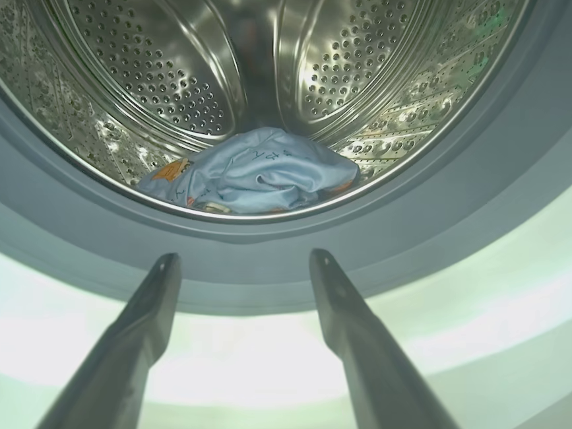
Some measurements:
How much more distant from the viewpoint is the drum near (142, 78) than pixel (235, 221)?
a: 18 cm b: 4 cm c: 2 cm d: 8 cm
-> a
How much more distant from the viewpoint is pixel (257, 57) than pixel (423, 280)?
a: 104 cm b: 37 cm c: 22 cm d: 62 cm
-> c
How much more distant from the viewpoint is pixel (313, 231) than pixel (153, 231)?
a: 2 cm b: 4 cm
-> b
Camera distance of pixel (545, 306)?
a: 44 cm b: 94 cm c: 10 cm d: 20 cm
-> d
